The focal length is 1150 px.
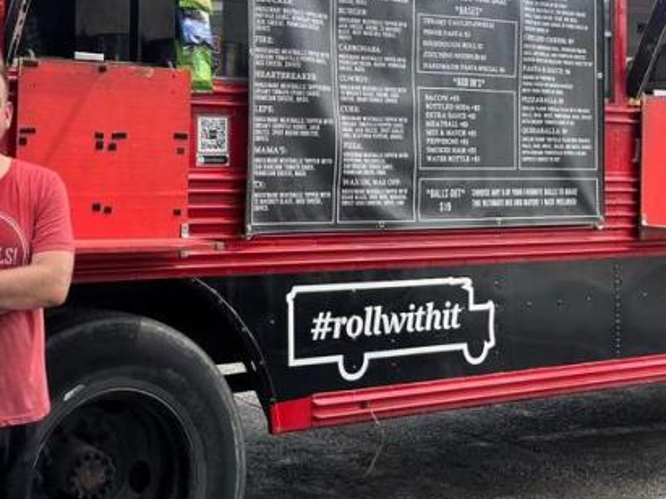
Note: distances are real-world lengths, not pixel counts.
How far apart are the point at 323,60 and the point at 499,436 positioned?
11.4ft

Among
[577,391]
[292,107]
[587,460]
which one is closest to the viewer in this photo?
[292,107]

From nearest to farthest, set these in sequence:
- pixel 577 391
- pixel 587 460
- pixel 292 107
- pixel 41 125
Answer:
pixel 41 125, pixel 292 107, pixel 577 391, pixel 587 460

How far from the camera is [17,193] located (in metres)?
3.14

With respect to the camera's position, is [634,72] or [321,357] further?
[634,72]

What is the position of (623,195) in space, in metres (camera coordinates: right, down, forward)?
(1.35, -0.27, 5.64)

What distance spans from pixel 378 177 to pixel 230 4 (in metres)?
0.92

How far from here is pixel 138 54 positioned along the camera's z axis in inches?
179

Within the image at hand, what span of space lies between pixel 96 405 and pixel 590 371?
251 cm

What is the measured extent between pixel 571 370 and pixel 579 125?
1.11 meters

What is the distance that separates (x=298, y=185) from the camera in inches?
174

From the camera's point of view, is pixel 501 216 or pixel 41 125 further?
pixel 501 216

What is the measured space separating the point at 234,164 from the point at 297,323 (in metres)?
0.68

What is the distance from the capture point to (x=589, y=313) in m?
5.54

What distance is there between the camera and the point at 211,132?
13.8ft

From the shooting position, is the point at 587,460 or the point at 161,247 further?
the point at 587,460

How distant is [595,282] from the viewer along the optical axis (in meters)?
5.56

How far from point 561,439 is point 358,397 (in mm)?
2838

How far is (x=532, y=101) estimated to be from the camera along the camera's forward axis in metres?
5.10

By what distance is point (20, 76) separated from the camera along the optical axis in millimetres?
3633

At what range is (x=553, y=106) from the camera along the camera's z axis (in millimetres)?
5186

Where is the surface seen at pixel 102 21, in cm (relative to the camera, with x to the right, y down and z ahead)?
(-92, -91, 448)

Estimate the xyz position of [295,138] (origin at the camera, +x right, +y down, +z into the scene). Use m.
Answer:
(-0.14, -0.42, 4.37)
